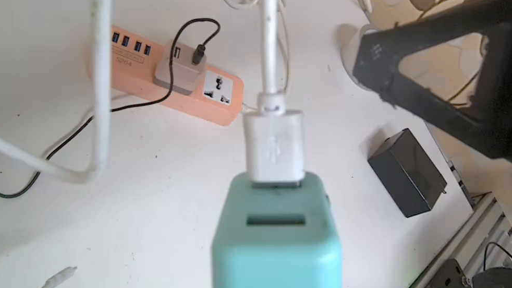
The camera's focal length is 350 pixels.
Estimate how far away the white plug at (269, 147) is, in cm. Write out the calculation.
Physical size ≈ 1.5 cm
Edges: (246, 149), (303, 146)
Apparent size = √((303 − 246)² + (149 − 146)²) = 57 px
Depth = focal length × physical size / apparent size = 350 × 1.5 / 57 = 9.2 cm
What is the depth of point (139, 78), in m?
0.348
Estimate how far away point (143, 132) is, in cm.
36.0
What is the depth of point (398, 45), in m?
0.139
